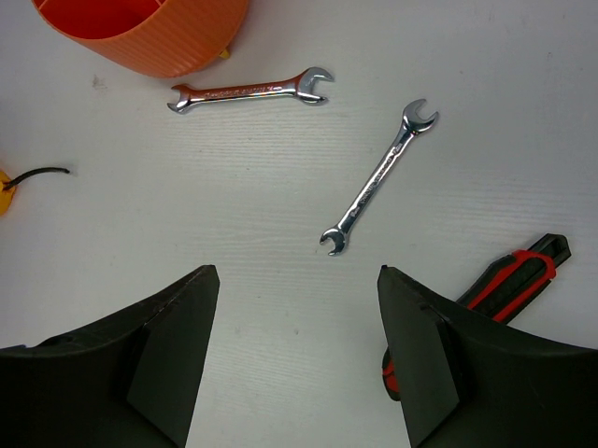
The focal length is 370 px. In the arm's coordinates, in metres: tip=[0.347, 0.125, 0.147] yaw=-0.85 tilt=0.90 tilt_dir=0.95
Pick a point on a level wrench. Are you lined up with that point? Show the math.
Level wrench: pixel (248, 91)
Spot straight below the gripper: (350, 251)
Offset right in the image ≈ -0.084 m
Offset up in the image ≈ 0.134 m
Image right, in the arm's axes = (cos(yaw), sin(yaw)) = (cos(-0.85), sin(-0.85)) = (0.660, -0.751)
Image up, in the arm's axes = (-sin(yaw), cos(yaw)) = (0.751, 0.660)
Move = offset right × image right + offset up × image up = -0.084 × (0.660, -0.751) + 0.134 × (0.751, 0.660) = (0.045, 0.152) m
Goal = tip + move = (0.347, 0.125) + (0.045, 0.152) = (0.392, 0.277) m
Length of the move = √(0.045² + 0.152²) = 0.159 m
Lined up (within 0.02 m)? 0.159 ≥ 0.02, so no
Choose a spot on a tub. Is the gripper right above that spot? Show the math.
Tub: pixel (168, 42)
Spot straight below the gripper: (350, 251)
Offset right in the image ≈ -0.114 m
Offset up in the image ≈ 0.148 m
Image right, in the arm's axes = (cos(yaw), sin(yaw)) = (cos(-0.85), sin(-0.85)) = (0.660, -0.751)
Image up, in the arm's axes = (-sin(yaw), cos(yaw)) = (0.751, 0.660)
Move = offset right × image right + offset up × image up = -0.114 × (0.660, -0.751) + 0.148 × (0.751, 0.660) = (0.036, 0.183) m
Goal = tip + move = (0.347, 0.125) + (0.036, 0.183) = (0.383, 0.308) m
Length of the move = √(0.036² + 0.183²) = 0.187 m
Lined up (within 0.02 m)? 0.187 ≥ 0.02, so no
